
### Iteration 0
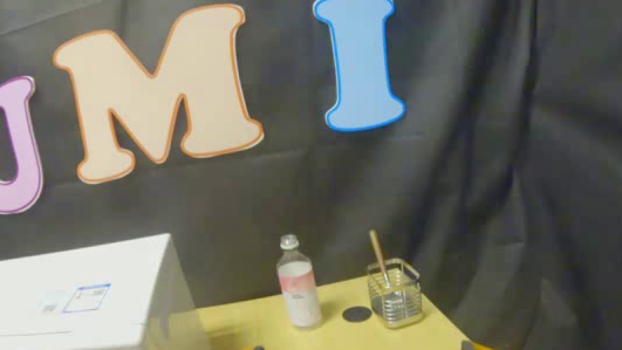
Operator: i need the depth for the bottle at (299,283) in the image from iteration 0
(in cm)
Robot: approximately 62.1 cm

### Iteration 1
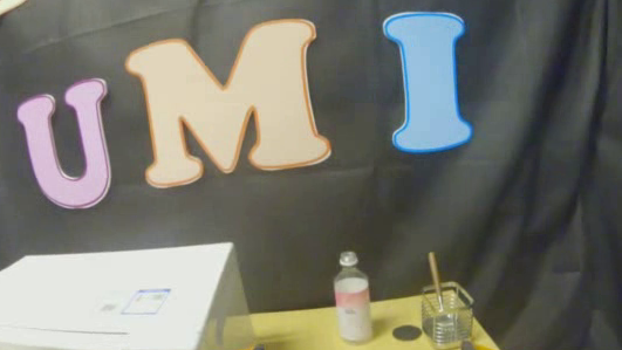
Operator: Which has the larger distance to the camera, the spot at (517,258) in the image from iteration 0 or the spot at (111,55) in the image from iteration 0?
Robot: the spot at (517,258) in the image from iteration 0
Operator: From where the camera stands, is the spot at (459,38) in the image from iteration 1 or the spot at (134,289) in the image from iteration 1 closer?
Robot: the spot at (134,289) in the image from iteration 1
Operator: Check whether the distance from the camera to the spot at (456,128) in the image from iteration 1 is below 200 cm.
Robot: yes
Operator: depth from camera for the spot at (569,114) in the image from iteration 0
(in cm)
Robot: approximately 64.1 cm
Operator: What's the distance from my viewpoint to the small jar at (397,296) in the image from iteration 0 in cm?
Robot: approximately 59.1 cm
